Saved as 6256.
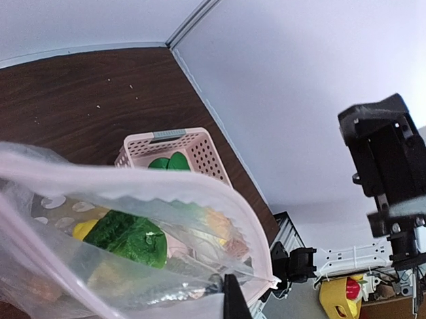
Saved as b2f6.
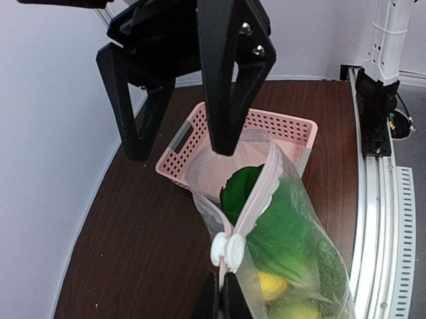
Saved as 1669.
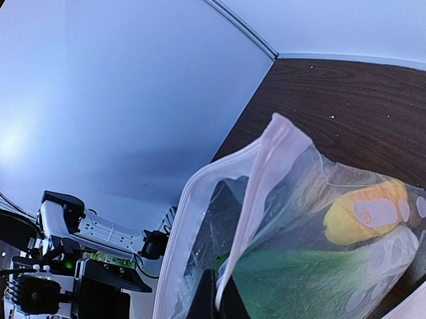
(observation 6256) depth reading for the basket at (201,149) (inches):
20.4
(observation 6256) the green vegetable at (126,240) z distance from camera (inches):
6.1
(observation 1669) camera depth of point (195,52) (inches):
27.6
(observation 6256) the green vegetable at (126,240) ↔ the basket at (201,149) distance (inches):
14.7
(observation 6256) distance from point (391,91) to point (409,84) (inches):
2.2
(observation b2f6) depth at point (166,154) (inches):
19.3
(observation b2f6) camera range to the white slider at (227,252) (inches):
3.4
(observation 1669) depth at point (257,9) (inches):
22.7
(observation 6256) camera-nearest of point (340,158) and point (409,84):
point (409,84)
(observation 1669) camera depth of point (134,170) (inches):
29.8
